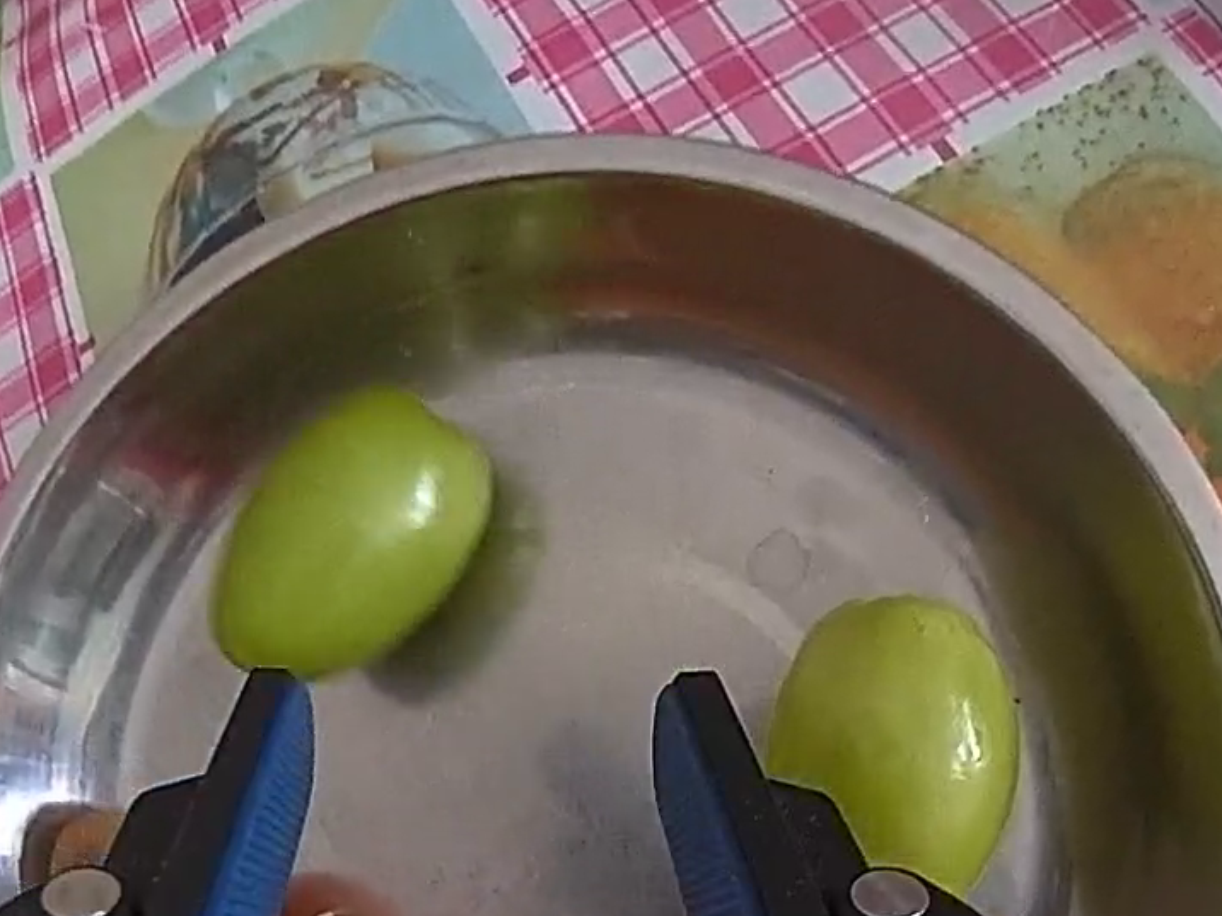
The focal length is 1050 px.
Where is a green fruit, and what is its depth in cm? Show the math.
Position in the image: (362, 524)
Endpoints: (258, 481), (434, 609)
Size in pixels = √((434 - 258)² + (609 - 481)²) = 218 px
Real size ≈ 3.7 cm
Distance = focal length × real size / size in pixels = 1050 × 3.7 / 218 = 17.8 cm
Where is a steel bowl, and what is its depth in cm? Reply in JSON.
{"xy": [751, 393], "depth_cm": 17.9}
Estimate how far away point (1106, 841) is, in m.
0.133
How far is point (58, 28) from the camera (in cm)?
28.2
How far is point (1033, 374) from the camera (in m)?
0.140
